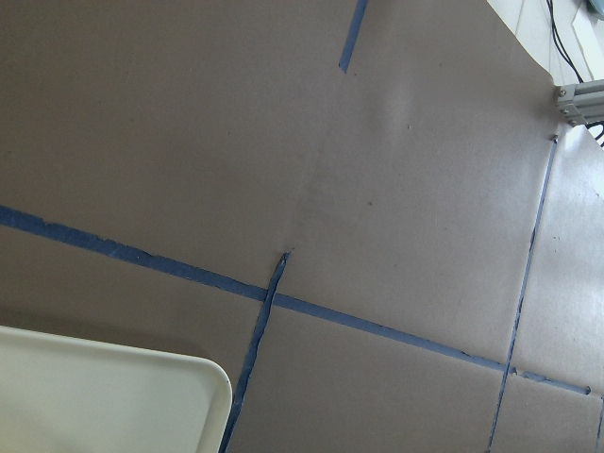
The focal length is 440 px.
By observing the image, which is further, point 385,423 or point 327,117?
point 385,423

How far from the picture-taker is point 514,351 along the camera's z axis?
595 millimetres

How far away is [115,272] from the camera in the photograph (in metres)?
0.278

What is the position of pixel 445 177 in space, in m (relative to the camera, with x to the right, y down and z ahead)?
(0.157, -0.056, 0.481)

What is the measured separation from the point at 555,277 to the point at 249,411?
0.530 metres

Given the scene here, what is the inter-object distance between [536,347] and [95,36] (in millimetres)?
658

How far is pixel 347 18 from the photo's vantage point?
38.4 cm

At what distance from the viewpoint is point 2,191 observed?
0.786 feet

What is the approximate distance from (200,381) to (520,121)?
507mm

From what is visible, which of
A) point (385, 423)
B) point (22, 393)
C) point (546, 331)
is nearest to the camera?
point (22, 393)

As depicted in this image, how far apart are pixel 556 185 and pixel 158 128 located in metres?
0.587

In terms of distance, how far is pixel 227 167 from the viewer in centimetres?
32.2

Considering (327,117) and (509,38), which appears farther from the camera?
(509,38)

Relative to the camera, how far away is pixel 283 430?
364 millimetres

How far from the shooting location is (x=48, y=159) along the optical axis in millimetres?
253

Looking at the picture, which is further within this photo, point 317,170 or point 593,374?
point 593,374

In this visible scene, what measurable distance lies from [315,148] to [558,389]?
59.5cm

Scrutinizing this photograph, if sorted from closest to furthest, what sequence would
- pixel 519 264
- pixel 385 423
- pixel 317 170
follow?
pixel 317 170 → pixel 385 423 → pixel 519 264

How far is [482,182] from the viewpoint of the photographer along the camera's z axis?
52.6 centimetres

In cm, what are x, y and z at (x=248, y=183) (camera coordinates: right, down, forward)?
(-4.1, -3.5, 33.3)

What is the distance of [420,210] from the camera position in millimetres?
457

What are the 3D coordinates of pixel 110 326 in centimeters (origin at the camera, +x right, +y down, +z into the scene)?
(-12.1, 6.1, 27.7)

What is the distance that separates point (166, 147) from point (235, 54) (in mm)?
89
